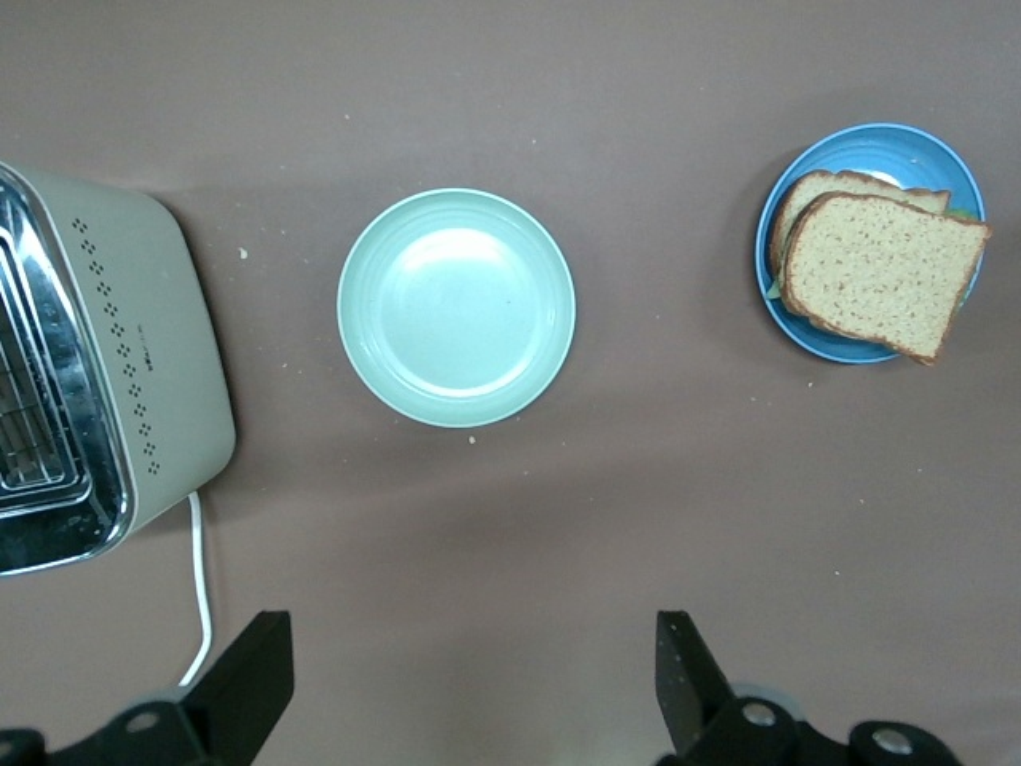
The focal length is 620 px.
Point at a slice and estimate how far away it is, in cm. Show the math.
Location: (878, 270)
Edges: (789, 237), (963, 296)
Size in pixels = sqrt((963 - 789)^2 + (296 - 237)^2) = 184 px
True size: about 14.4 cm
Distance = focal length * true size / size in pixels = 620 * 14.4 / 184 = 48.5 cm
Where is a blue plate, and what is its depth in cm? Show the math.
Location: (455, 296)
Edges: (457, 189), (457, 426)
Size in pixels = 426 - 189 = 237 px
True size: about 20.0 cm
Distance = focal length * true size / size in pixels = 620 * 20.0 / 237 = 52.3 cm
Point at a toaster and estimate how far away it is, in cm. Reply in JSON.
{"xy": [115, 406], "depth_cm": 37.6}
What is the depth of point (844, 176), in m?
0.516
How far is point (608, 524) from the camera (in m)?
0.581
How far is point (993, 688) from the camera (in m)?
0.628
